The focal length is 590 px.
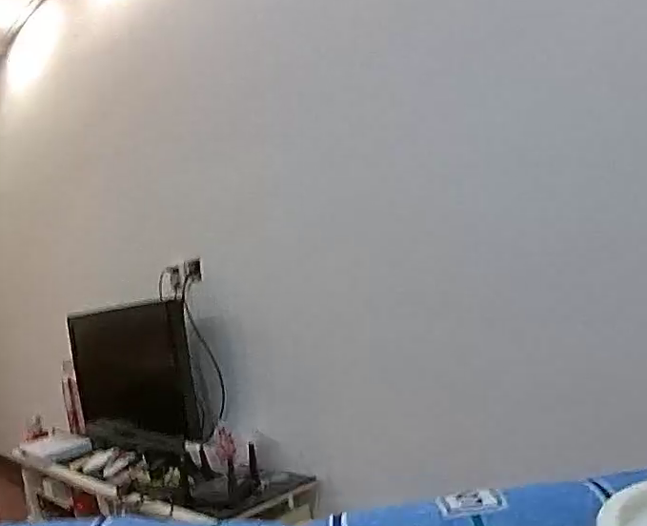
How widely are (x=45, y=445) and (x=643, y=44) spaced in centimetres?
242.8

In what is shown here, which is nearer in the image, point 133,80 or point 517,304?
point 517,304

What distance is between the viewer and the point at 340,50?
1.487 meters

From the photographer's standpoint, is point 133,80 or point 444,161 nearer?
point 444,161

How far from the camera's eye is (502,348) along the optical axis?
1.190 m

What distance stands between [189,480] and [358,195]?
0.882 m

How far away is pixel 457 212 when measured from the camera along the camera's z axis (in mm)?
1266

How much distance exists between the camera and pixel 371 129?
142.2 cm

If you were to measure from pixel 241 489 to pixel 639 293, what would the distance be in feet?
3.525

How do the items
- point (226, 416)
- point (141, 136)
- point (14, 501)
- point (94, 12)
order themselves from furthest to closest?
1. point (14, 501)
2. point (94, 12)
3. point (141, 136)
4. point (226, 416)

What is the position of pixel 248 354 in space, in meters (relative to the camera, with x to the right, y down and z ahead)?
(-0.224, 0.262, 1.712)

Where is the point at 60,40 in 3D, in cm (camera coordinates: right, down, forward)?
(-140.1, -123.5, 272.5)

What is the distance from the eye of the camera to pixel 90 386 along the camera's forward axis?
7.027ft

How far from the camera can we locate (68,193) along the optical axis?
2549 millimetres

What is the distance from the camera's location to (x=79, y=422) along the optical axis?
2.327m

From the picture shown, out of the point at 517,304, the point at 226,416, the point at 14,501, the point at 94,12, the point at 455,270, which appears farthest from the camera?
the point at 14,501

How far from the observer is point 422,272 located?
132.6 cm

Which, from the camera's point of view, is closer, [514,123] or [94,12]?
[514,123]

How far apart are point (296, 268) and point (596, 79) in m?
0.893

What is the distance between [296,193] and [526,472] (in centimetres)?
92.4

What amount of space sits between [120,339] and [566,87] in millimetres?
1587

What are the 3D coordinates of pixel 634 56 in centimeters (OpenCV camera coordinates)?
(57.8, -44.4, 99.6)

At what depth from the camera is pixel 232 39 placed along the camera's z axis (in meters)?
1.778
